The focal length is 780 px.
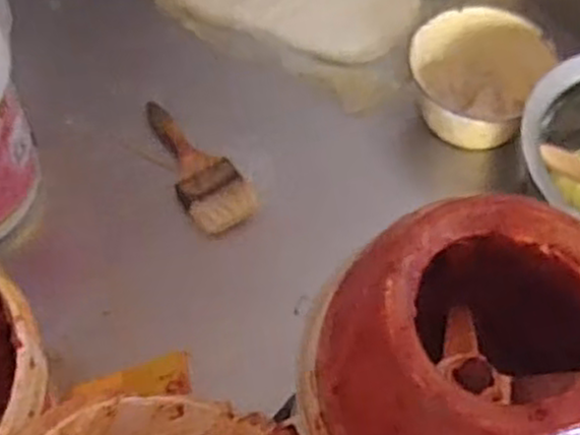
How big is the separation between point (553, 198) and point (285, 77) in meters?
0.378

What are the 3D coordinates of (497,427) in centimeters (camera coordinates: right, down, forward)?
(9.7, 9.8, 35.9)

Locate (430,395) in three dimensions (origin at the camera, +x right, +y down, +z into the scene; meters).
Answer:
(0.067, 0.085, 0.370)

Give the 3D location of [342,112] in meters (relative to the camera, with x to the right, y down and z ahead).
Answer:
(0.064, -0.126, 0.934)

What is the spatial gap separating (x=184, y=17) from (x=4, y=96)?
32.8 centimetres

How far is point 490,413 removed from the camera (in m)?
0.360

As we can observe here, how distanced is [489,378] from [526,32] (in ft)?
1.728

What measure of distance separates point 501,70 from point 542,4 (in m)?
0.179

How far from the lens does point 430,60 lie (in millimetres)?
916

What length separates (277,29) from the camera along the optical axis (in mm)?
1020

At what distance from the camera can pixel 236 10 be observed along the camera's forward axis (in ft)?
3.395

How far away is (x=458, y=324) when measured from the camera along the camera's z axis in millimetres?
558

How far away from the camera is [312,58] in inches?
38.35

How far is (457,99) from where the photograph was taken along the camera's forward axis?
3.049ft

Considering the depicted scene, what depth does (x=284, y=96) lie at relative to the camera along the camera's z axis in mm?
958

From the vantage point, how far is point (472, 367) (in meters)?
0.485
